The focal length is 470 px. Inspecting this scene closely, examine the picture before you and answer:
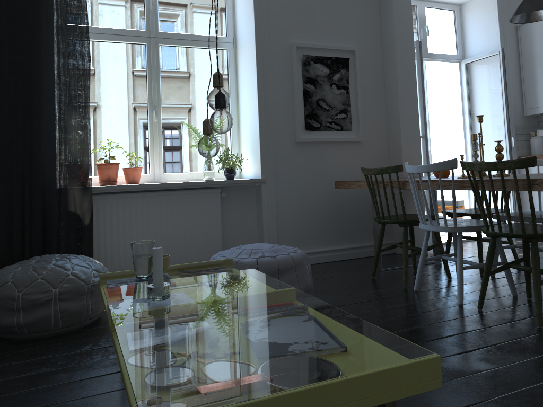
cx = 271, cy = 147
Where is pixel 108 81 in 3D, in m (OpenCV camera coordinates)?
(-1.40, -0.57, 4.01)

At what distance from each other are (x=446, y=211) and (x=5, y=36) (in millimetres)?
3497

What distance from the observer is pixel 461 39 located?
18.5 ft

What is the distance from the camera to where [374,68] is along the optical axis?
451 cm

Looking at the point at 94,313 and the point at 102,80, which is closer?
the point at 94,313

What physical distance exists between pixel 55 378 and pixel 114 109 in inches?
98.5

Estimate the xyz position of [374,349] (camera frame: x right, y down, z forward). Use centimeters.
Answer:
(172, 338, 782)

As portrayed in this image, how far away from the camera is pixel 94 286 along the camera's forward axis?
2.56 m

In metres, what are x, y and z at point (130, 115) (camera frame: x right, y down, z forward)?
(-1.23, -0.28, 4.06)

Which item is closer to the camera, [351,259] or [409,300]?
[409,300]

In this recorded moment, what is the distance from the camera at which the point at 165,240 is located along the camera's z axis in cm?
364

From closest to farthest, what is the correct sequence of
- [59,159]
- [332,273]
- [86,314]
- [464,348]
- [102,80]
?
[464,348] → [86,314] → [59,159] → [332,273] → [102,80]

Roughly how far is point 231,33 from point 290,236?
78.1 inches

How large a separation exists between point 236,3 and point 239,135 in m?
1.26

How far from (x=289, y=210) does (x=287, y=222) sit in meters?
0.11

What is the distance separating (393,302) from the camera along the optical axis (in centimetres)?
278

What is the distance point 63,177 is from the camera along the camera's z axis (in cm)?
326

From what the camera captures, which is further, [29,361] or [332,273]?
[332,273]

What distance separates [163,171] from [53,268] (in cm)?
170

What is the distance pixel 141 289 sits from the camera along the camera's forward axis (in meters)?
7.91

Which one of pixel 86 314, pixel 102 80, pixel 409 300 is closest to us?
pixel 86 314

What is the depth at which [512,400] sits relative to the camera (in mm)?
1563

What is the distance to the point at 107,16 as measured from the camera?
13.3 feet
